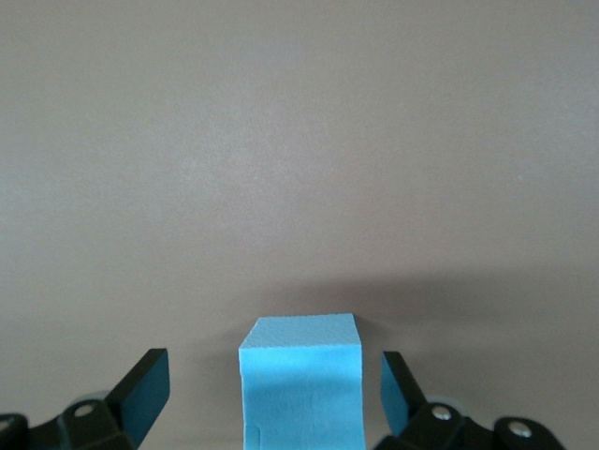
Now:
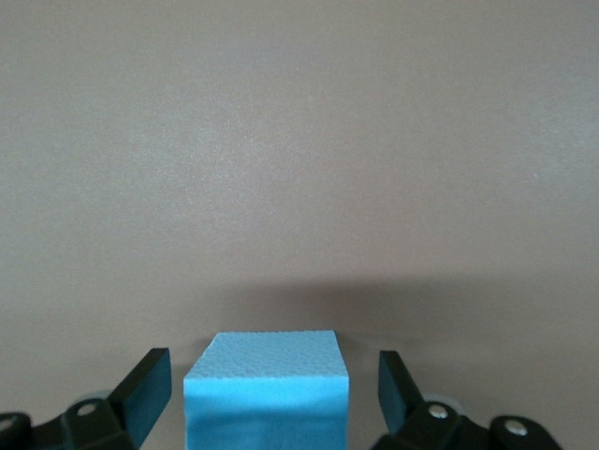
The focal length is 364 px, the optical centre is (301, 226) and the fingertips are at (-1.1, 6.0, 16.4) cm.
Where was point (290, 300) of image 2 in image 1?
[316, 291]
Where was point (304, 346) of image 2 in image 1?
[328, 325]
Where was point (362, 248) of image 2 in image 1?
[373, 245]
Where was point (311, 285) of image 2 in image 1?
[332, 278]
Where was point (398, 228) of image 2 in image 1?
[403, 226]
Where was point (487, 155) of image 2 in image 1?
[477, 160]
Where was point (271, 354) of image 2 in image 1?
[302, 331]
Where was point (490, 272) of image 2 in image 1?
[484, 263]
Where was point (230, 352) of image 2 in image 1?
[270, 330]
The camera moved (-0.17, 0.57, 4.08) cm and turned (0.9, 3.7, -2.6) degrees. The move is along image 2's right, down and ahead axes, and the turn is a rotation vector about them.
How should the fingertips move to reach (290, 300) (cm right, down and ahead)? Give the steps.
Match in image 1: (316, 291)
Lens distortion: small
Corrected for the turn = (316, 291) rotated by (-0.9, -3.7, 2.6) degrees = (289, 297)
Shift in y = 297 - 300 = -3 px, too small to triangulate
Depth ~ 18.5 cm
Right of the camera = (x - centre x) * depth / focal length = (290 - 301) * 18.5 / 364 = -0.6 cm
Down from the camera = (y - centre y) * depth / focal length = (300 - 226) * 18.5 / 364 = 3.8 cm
Offset = (right, down, depth) - fingertips = (-0.6, 3.8, 18.5) - (-1.1, 6.0, 16.4) = (0.5, -2.2, 2.1) cm
Between the fingers? no
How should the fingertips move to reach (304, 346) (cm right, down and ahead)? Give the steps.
Match in image 1: (328, 325)
Lens distortion: small
Corrected for the turn = (328, 325) rotated by (-0.9, -3.7, 2.6) degrees = (300, 332)
Shift in y = 332 - 346 = -14 px
Pixels from centre = 332 - 226 = 106 px
Depth = (focal length * move down - pixels from centre * move ahead) / shift = (364 * 0.57 - 106 * 4.08) / (-14) = (207.48 - 432.48) / (-14) = -225 / (-14) = 16.1 cm
Right of the camera = (x - centre x) * depth / focal length = (304 - 301) * 16.1 / 364 = 0.1 cm
Down from the camera = (y - centre y) * depth / focal length = (346 - 226) * 16.1 / 364 = 5.3 cm
Offset = (right, down, depth) - fingertips = (0.1, 5.3, 16.1) - (-1.1, 6.0, 16.4) = (1.2, -0.7, -0.3) cm
Between the fingers? yes
